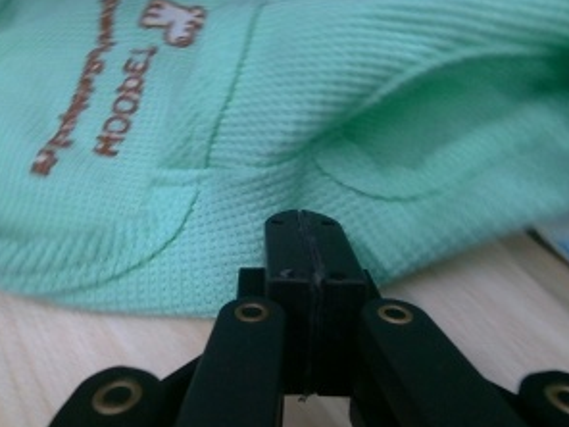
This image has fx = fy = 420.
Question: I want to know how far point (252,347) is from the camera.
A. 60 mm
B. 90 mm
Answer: A. 60 mm

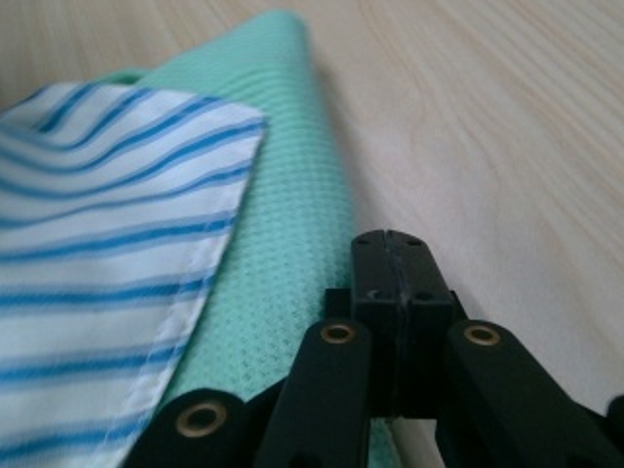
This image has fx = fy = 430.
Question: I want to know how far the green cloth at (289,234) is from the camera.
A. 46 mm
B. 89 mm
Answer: B. 89 mm

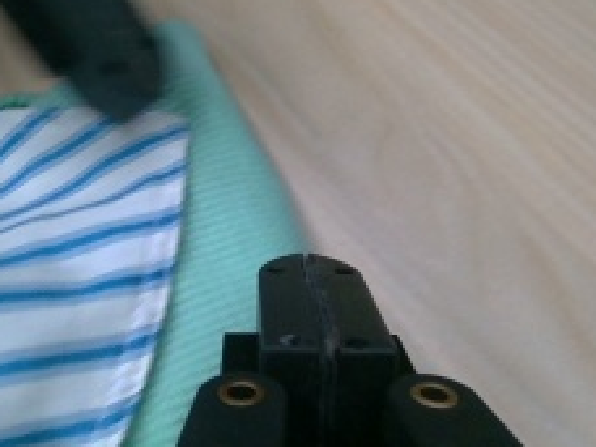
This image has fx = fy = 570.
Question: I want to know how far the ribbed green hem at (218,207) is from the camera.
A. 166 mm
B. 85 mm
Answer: A. 166 mm

